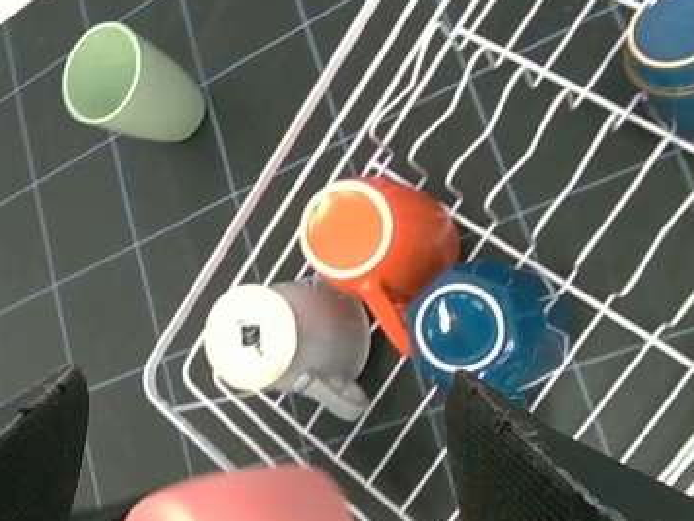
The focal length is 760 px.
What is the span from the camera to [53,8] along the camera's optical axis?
0.758m

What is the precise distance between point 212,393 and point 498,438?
1.750ft

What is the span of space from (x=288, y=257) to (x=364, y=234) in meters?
0.176

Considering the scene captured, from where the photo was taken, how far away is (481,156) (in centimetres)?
55.5

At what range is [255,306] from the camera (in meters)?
0.475

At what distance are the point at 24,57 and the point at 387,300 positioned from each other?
531 mm

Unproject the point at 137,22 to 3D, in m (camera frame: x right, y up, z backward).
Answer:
(-0.198, 0.225, -0.709)

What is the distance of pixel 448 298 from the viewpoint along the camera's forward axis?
40.8 cm

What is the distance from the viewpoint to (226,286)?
628 mm

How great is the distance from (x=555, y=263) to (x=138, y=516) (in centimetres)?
31.9

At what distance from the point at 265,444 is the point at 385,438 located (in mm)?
101

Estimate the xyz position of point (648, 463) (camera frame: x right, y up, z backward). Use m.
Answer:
(0.185, -0.126, -0.483)

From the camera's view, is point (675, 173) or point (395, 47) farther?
point (395, 47)

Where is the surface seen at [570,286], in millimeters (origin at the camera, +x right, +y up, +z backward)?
(146, -18, -514)

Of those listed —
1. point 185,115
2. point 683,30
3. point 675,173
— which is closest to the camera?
point 683,30

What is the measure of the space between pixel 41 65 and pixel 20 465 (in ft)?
2.429

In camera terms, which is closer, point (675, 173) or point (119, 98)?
point (675, 173)

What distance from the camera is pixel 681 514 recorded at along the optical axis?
81 mm

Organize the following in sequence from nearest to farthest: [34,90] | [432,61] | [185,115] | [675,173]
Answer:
[675,173] < [432,61] < [185,115] < [34,90]

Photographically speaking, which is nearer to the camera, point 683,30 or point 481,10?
point 683,30

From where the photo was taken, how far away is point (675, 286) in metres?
0.491

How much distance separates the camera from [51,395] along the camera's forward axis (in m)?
0.119

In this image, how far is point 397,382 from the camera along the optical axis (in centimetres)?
55.7
